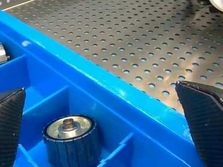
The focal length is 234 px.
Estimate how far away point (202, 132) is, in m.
0.084
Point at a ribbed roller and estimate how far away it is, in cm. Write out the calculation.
Location: (69, 142)
Endpoints: (46, 149), (99, 138)
Size in pixels = √((99 - 46)² + (149 - 138)²) = 54 px
True size ≈ 3.5 cm
Distance = focal length · true size / size in pixels = 234 · 3.5 / 54 = 15.2 cm
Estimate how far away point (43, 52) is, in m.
0.177
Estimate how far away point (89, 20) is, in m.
0.367
